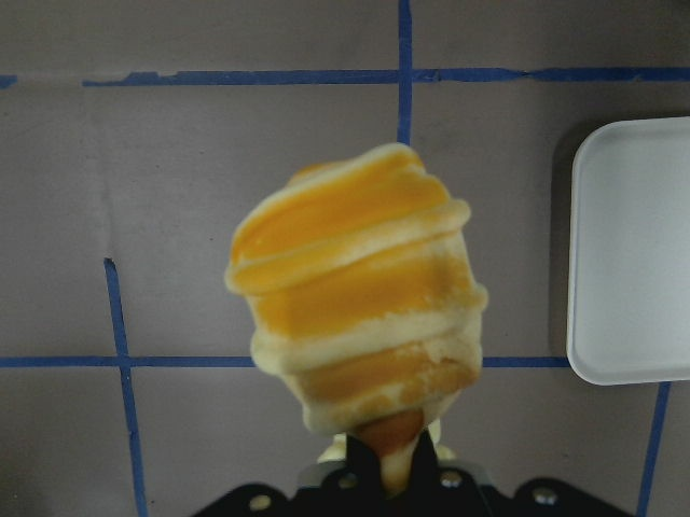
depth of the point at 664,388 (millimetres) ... 443
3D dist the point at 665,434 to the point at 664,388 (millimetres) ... 48
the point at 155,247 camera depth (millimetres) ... 416
